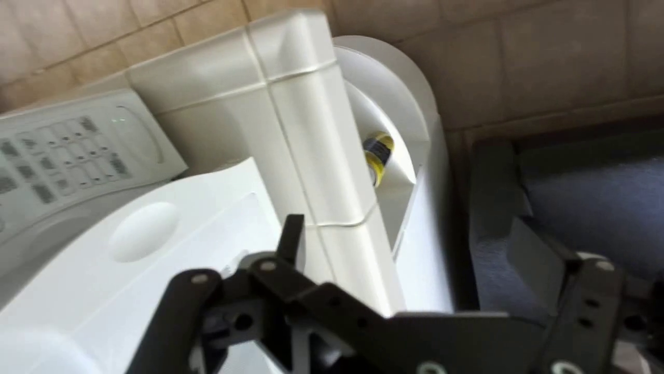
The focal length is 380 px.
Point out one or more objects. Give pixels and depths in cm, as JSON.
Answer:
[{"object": "keypad panel", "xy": [78, 151], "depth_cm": 31.8}]

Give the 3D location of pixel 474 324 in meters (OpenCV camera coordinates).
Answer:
(0.034, 0.033, 0.093)

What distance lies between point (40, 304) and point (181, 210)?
105mm

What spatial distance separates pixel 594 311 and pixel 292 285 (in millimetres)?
74

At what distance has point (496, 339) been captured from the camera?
88 millimetres

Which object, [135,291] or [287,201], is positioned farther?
[287,201]

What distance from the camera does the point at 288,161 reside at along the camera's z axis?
38.6 centimetres

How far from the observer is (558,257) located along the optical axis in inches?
4.95

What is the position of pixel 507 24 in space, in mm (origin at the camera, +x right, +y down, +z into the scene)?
(487, -462, 1075)

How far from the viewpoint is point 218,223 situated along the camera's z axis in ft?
1.025

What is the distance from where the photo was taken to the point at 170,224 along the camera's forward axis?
268 millimetres

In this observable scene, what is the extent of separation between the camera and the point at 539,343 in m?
0.082

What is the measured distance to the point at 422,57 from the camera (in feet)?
3.878

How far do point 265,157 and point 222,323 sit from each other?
0.295 m

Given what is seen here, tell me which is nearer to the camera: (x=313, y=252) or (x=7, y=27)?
(x=313, y=252)

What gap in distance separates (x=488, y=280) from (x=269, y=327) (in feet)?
2.310

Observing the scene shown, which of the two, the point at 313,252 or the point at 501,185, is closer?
the point at 313,252

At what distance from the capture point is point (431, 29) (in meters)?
1.142
